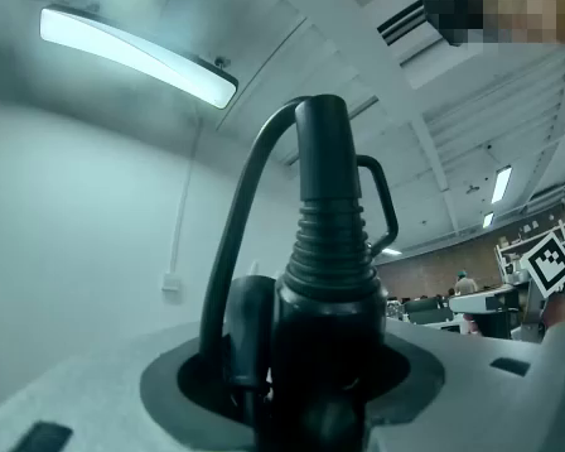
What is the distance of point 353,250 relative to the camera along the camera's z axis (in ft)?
0.213

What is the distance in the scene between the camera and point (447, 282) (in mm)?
3916

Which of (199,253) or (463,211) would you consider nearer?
(199,253)

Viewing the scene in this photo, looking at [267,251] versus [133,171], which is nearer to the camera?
[133,171]

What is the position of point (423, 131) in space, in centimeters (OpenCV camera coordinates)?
(119.5, -79.6, 128.0)

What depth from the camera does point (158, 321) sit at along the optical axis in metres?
0.865

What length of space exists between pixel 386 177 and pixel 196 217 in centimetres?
232.5

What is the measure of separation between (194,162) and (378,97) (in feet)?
4.562

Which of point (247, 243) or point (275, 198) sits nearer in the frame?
point (247, 243)

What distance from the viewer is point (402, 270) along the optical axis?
468.6cm

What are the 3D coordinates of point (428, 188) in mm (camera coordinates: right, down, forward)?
(2267, -567, 2480)

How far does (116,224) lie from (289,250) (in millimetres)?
1268

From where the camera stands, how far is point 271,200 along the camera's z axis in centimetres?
170.5

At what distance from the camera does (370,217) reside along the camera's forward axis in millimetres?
3511

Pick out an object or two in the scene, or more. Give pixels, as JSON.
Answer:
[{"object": "cord", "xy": [241, 215]}]

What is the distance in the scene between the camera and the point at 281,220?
1710mm

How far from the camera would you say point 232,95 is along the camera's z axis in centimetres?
88.0

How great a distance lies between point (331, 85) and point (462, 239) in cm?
529.6
